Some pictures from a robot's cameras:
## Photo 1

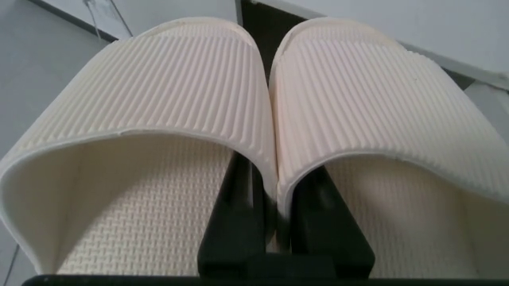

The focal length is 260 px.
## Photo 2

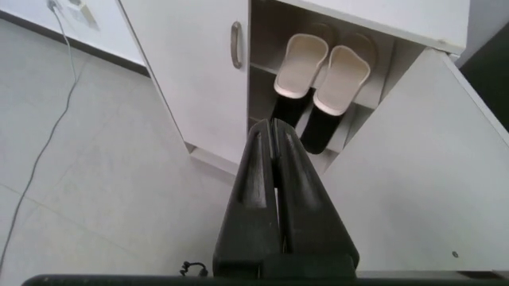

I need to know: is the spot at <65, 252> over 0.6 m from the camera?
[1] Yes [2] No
[1]
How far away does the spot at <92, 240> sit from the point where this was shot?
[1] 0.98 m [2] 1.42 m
[1]
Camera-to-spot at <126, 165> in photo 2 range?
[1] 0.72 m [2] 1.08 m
[2]
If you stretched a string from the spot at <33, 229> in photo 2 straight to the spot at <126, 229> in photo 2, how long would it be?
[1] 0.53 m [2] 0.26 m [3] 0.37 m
[3]
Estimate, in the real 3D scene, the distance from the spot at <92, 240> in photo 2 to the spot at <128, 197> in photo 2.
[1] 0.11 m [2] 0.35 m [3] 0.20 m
[3]
